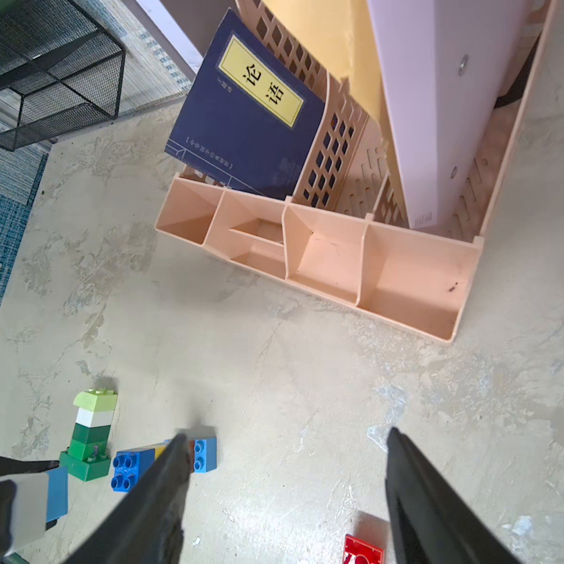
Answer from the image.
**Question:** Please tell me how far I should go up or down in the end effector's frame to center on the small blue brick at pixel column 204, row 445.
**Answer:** 22.6 centimetres down.

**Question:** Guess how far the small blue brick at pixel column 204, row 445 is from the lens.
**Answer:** About 35.6 centimetres.

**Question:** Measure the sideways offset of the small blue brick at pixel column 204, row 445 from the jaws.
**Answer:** 9.7 centimetres to the left.

